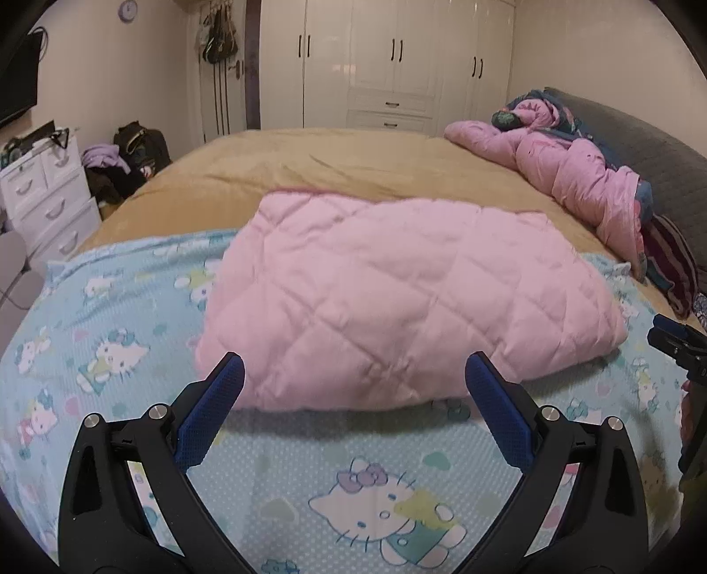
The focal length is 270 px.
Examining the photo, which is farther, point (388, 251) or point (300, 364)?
point (388, 251)

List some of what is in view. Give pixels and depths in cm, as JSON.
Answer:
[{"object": "folded pink quilted garment", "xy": [398, 292], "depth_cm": 22.3}, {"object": "bed", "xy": [309, 164], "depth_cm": 80.7}, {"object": "blue cartoon-cat sheet", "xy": [133, 362], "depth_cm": 23.6}]

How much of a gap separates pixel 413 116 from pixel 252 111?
151.2 centimetres

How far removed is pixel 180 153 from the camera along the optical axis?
2302 mm

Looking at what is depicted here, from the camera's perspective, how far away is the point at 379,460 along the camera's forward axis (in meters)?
0.185

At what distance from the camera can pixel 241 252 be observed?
0.889 feet

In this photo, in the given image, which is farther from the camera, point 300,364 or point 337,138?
point 337,138

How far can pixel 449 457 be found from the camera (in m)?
0.185

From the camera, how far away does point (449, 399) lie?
236 mm

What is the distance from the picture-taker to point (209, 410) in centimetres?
7.6

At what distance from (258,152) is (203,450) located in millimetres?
1070

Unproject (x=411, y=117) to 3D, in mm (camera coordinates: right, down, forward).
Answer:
(536, -1515, 2164)

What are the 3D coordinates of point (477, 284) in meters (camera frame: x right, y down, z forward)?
(0.115, 0.003, 0.235)

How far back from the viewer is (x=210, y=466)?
0.164 metres

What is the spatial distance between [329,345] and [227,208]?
474 millimetres

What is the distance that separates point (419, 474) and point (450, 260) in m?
0.198

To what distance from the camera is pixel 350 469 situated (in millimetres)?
178
